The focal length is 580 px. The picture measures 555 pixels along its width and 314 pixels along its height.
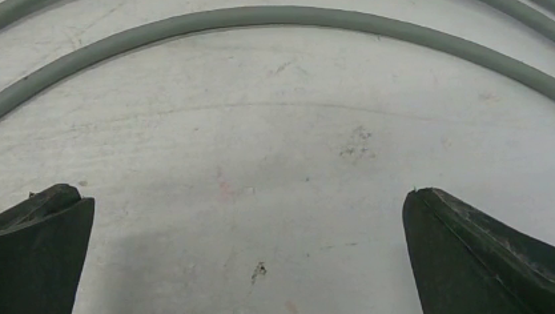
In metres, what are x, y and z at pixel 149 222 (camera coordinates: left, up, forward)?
(0.041, -0.021, 0.183)

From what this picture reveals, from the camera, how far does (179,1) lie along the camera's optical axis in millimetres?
218

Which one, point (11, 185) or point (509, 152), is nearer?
point (11, 185)

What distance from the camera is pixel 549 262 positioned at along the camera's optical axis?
95 millimetres

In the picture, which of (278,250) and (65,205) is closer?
(65,205)

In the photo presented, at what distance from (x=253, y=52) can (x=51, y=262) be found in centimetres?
11.5

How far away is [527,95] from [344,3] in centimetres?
7.6

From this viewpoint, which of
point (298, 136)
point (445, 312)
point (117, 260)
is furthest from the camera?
point (298, 136)

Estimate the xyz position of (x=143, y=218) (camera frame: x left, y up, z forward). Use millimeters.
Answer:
(43, -20, 183)

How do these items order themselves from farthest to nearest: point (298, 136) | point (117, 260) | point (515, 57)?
point (515, 57)
point (298, 136)
point (117, 260)

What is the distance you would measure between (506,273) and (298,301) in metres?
0.092

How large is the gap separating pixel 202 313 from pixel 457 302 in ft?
0.273

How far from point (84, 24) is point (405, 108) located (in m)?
0.122

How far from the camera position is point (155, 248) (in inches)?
7.10

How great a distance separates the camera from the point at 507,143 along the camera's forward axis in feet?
0.674

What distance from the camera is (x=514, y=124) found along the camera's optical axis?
209 mm

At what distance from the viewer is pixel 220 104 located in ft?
0.662

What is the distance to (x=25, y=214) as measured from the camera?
116 mm

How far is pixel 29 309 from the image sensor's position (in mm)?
111

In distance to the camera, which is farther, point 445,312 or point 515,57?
point 515,57

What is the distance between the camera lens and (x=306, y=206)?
0.190m

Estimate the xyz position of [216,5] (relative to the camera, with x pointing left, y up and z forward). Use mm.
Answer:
(24, 58, 218)

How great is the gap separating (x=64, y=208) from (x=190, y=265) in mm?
59
